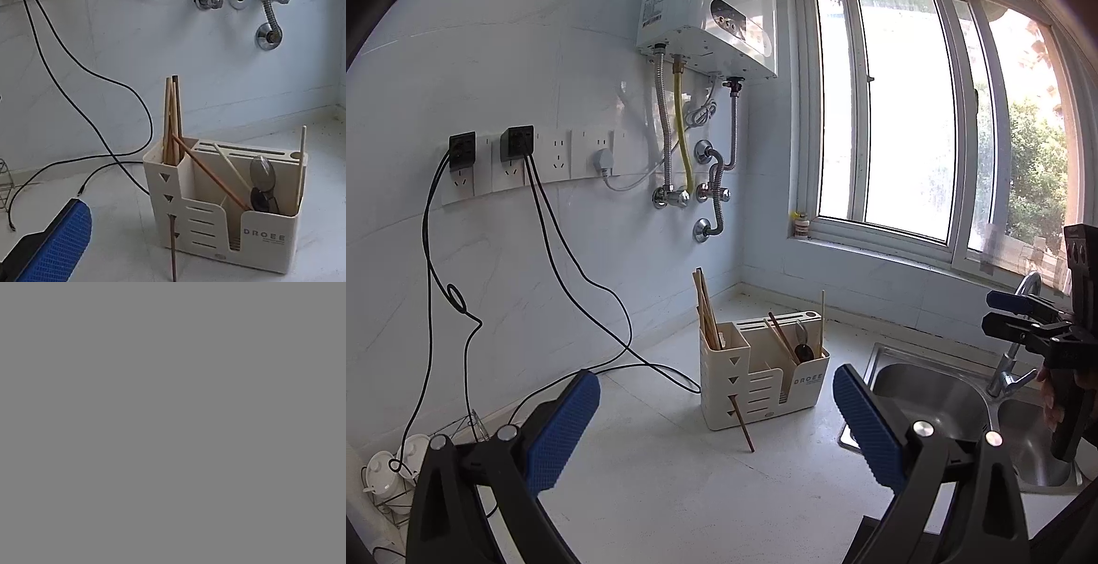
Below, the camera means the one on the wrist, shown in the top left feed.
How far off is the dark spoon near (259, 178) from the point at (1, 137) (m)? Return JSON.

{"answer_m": 0.579}

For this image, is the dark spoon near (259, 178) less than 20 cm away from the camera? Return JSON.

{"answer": false}

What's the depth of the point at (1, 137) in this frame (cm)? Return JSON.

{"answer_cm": 68.1}

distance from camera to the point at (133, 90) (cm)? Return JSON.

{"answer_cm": 69.3}

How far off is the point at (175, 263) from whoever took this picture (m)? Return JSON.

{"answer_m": 0.457}

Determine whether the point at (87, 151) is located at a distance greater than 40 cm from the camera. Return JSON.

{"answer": true}

